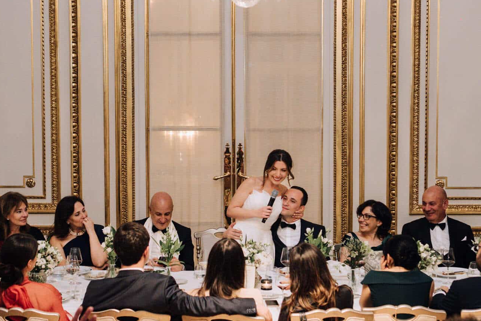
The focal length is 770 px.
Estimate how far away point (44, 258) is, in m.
4.641
